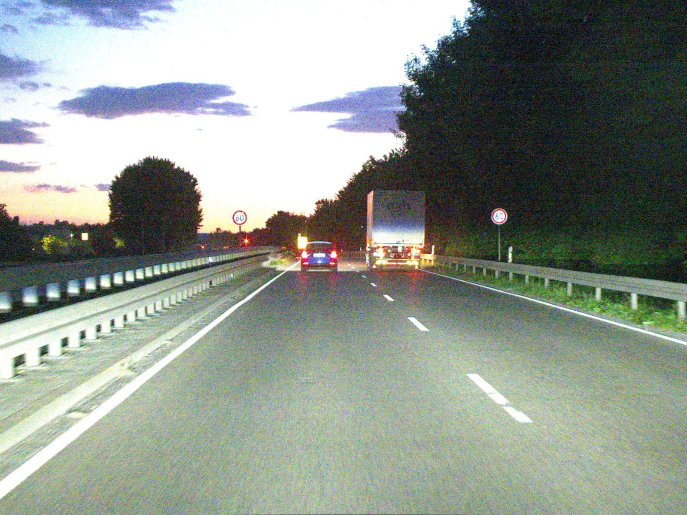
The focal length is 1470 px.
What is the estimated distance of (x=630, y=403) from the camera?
14063 mm

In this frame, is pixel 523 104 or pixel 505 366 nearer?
pixel 505 366

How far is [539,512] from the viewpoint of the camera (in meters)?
8.46

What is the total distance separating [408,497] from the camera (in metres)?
8.84

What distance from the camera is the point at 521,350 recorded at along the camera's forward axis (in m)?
20.6

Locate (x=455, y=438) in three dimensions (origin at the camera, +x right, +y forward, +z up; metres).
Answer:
(0.88, 11.59, -1.42)

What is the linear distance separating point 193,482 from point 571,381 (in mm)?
7573

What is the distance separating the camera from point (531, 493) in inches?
353

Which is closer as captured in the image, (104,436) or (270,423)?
(104,436)

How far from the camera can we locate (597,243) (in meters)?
54.8

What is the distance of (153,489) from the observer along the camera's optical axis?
901 centimetres

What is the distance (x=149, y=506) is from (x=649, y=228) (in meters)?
36.4

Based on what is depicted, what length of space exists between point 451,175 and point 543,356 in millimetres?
60618

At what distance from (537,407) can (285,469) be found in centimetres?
435

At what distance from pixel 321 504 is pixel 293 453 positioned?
2.28 metres

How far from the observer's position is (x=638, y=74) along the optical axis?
3004 cm

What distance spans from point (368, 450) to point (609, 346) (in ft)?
37.5

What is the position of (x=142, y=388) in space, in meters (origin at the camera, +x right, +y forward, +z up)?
(-2.05, 15.05, -1.33)

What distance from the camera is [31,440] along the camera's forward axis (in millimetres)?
10783

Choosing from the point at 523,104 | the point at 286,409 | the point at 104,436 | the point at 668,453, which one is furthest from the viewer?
the point at 523,104

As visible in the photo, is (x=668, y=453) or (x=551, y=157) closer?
(x=668, y=453)

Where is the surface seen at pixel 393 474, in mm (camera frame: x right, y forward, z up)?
(330, 9828, -1436)

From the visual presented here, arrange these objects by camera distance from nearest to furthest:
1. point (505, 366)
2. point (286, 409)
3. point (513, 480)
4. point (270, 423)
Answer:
point (513, 480) → point (270, 423) → point (286, 409) → point (505, 366)
